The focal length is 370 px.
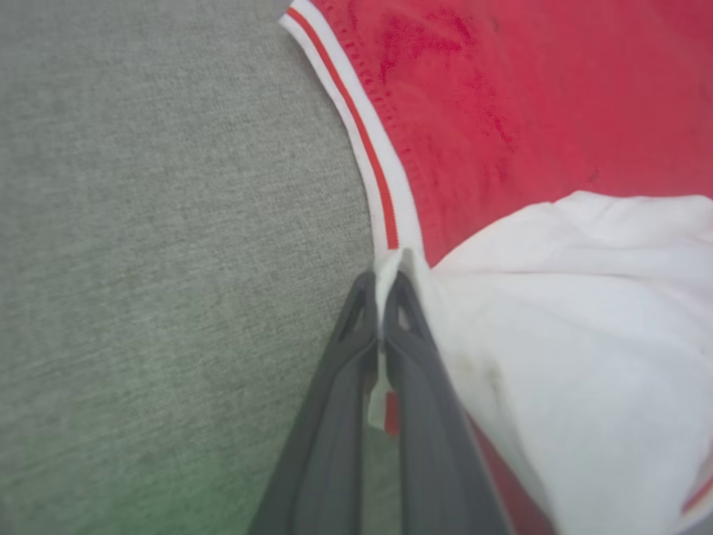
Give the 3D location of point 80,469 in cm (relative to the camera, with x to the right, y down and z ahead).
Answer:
(-6.4, 4.7, 9.1)

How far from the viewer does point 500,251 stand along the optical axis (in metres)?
0.12

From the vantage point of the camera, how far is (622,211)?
13.1 cm

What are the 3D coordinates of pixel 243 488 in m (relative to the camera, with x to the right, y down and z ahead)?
(-0.027, 0.054, 0.093)

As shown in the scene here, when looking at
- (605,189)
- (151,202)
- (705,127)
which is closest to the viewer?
(151,202)

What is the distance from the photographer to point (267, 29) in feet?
0.50

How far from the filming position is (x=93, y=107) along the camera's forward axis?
0.13 meters

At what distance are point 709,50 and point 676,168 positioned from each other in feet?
0.41

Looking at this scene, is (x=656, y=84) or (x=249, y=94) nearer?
(x=249, y=94)

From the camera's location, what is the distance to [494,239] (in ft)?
0.40

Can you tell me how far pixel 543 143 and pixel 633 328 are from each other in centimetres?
8.2

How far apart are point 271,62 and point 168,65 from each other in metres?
0.04

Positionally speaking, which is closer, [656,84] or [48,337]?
[48,337]

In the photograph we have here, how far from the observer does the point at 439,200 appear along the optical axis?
4.95 inches

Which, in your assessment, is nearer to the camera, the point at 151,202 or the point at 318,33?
the point at 151,202

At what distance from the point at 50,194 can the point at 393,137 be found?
0.11 m

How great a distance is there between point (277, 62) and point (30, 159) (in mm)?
88

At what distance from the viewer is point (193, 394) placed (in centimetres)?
9.9

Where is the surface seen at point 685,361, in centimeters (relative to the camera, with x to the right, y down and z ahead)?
(11.5, 3.4, 11.4)

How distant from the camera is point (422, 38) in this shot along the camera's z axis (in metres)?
0.15

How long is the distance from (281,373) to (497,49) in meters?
0.17

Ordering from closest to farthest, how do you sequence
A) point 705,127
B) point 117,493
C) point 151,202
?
point 117,493 < point 151,202 < point 705,127

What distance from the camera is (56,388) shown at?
96 mm
